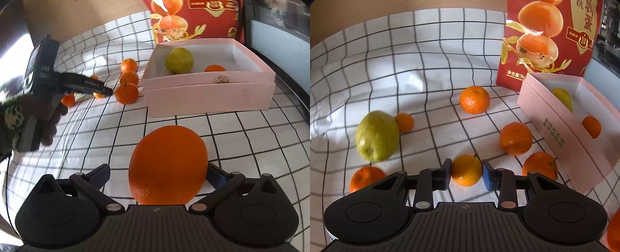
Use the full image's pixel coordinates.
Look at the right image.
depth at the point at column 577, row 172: 5.5 in.
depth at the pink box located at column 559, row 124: 6.5 in.
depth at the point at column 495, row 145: 7.6 in.
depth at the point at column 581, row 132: 5.1 in.
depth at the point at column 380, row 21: 6.8 in.
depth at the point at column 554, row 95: 7.9 in.
